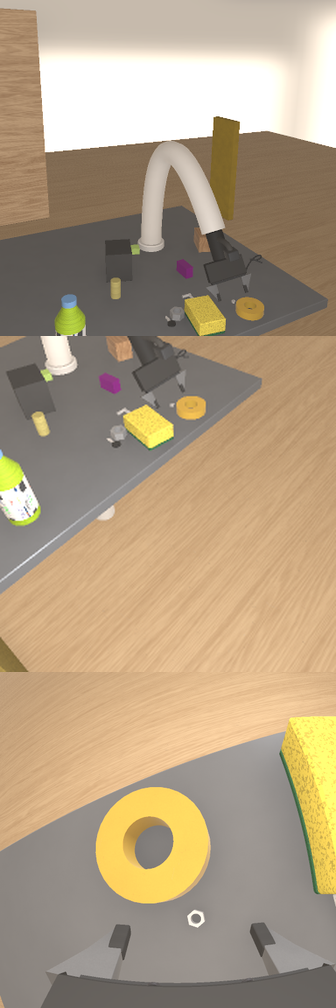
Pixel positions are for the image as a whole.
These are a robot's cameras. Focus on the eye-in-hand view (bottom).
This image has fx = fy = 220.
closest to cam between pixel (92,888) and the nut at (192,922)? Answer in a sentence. Between pixel (92,888) and the nut at (192,922), the one closer to the camera is the nut at (192,922).
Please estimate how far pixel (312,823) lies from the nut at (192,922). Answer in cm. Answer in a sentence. The real-world distance between pixel (312,823) and the nut at (192,922) is approximately 9.2 centimeters.
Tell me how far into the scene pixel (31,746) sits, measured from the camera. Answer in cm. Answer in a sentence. In this image, the depth of pixel (31,746) is roughly 128.3 centimeters.
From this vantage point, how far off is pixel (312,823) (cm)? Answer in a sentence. Pixel (312,823) appears at a camera distance of 10.9 centimeters.
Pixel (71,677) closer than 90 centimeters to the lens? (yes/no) No.
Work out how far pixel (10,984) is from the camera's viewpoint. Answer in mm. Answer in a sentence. Along the camera's viewing axis, pixel (10,984) is 157 millimeters out.
